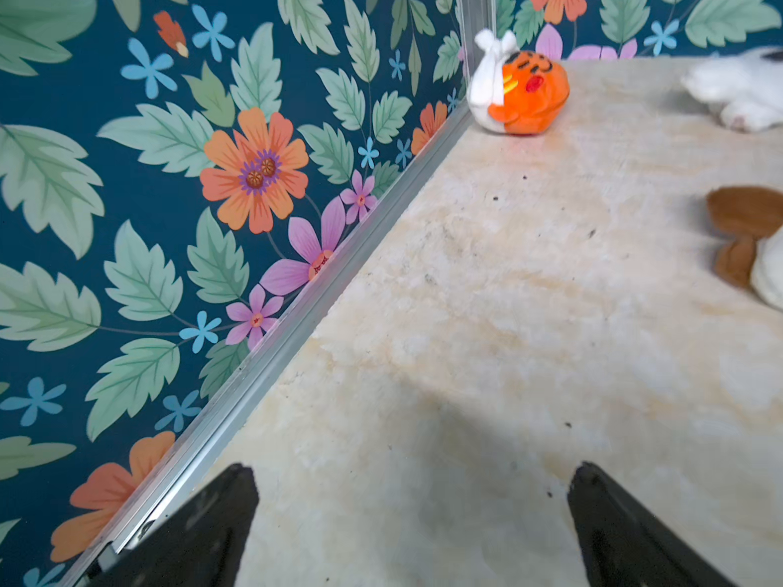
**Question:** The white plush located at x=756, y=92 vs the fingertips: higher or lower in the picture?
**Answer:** higher

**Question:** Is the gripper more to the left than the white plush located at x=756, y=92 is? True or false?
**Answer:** true

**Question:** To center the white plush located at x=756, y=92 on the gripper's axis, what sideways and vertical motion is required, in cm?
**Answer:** 26.2cm right / 9.9cm up

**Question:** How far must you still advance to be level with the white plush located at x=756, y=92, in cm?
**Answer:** 23.3cm

